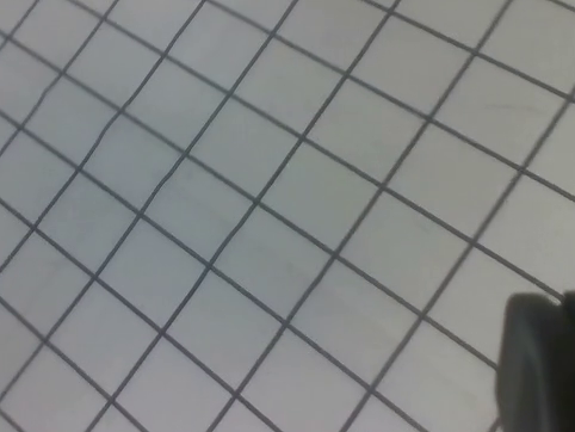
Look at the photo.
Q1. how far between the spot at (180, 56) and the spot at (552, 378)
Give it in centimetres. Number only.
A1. 34.8

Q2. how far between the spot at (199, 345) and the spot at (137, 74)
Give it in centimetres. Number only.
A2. 15.9

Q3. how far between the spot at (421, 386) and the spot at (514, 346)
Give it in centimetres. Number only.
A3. 21.7

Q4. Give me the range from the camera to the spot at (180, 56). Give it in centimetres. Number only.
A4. 40.6

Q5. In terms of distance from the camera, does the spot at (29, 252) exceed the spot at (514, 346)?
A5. yes

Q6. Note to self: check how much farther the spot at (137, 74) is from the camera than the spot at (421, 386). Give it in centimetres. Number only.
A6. 8.7

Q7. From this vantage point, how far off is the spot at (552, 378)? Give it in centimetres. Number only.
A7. 8.9

